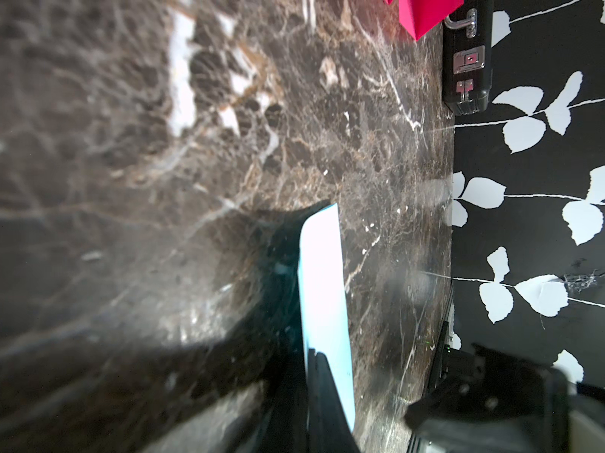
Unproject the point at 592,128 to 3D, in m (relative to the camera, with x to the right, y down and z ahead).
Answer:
(0.613, -0.193, 0.511)

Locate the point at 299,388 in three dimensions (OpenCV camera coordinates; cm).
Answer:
(-0.1, 4.4, 7.5)

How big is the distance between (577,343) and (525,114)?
525 mm

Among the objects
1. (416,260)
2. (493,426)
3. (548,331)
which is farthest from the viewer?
(548,331)

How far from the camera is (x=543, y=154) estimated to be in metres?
0.56

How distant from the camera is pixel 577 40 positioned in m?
0.50

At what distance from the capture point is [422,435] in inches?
5.61

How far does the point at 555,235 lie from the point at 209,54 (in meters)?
0.80

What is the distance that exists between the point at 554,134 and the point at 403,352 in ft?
2.07

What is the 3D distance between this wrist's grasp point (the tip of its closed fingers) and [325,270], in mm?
34

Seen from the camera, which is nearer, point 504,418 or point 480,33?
point 504,418

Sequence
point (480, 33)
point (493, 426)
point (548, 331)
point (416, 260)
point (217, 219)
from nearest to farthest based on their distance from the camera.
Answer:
1. point (217, 219)
2. point (493, 426)
3. point (416, 260)
4. point (480, 33)
5. point (548, 331)

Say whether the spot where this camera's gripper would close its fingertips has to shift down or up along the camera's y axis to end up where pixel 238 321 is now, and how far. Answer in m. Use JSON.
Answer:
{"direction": "up", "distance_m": 0.022}

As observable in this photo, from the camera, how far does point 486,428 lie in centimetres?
14.1

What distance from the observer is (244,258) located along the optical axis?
0.08 m

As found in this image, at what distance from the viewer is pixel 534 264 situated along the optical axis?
608 mm

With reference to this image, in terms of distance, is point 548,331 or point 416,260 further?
point 548,331

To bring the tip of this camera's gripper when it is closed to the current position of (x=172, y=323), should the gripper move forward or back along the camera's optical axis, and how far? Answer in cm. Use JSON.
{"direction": "back", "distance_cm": 3.7}

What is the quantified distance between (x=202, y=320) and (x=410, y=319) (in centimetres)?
26.3

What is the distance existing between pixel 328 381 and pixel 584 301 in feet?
2.69

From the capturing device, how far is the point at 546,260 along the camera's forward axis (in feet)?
1.95

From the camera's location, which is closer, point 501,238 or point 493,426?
point 493,426

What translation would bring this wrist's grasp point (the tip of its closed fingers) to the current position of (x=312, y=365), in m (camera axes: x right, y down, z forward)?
(0.000, -0.005, -0.012)

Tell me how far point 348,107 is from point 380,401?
0.20 meters

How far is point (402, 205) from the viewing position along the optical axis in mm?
221

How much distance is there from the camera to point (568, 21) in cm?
50.4

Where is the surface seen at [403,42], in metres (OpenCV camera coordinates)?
(0.084, -0.143, 0.205)
